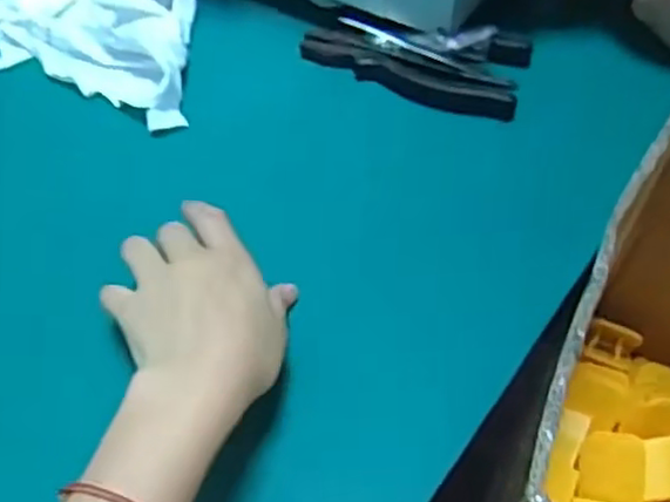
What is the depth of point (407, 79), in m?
0.51
